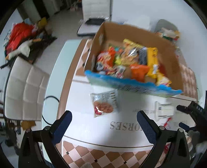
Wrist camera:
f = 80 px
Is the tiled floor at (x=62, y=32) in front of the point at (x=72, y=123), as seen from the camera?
no
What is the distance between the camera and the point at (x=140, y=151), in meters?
Somewhere near 0.213 m.
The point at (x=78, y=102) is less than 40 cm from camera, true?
yes
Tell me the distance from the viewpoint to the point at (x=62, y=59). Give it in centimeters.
32.3 cm or so.
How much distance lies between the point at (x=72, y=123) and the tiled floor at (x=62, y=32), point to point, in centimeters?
Around 204.4 cm.
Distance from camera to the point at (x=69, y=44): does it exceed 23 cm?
yes
